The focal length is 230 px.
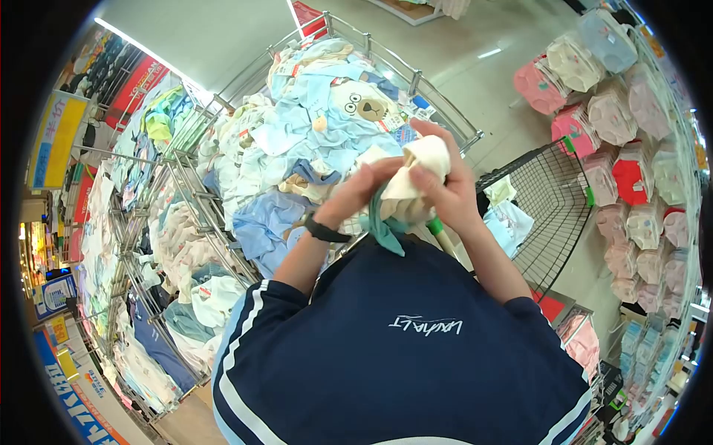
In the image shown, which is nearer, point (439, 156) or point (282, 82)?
point (439, 156)

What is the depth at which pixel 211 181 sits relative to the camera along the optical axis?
25.73 inches

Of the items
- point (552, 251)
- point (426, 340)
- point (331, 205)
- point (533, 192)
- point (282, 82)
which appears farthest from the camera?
point (533, 192)

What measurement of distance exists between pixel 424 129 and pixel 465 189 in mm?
91

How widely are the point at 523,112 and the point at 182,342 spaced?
8.673ft

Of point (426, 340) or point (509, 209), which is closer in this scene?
point (426, 340)

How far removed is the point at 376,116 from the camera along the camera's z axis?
2.023 ft

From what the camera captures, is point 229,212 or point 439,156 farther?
point 229,212

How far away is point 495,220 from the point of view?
98.1 centimetres

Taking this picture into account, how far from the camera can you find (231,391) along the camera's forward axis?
141mm

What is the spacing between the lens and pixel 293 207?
2.121 feet

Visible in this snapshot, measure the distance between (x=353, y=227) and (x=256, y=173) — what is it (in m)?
0.350

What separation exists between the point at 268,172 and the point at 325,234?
15.05 inches

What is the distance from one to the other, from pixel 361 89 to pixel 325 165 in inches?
10.87

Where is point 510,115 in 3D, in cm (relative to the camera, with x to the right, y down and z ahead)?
(119.4, -104.4, 143.2)

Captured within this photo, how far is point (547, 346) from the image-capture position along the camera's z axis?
20.7cm

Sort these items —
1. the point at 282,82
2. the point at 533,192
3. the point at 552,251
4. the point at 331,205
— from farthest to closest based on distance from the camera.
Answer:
the point at 533,192, the point at 552,251, the point at 282,82, the point at 331,205

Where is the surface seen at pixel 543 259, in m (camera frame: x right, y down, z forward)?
(0.762, 0.087, 0.775)

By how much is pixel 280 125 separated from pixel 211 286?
559 millimetres

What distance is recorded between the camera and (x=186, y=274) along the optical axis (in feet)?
1.975

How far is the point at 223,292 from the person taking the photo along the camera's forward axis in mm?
613

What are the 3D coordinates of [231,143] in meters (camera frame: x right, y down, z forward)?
(-0.459, -0.324, 0.619)

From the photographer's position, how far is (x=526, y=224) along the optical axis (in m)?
0.994
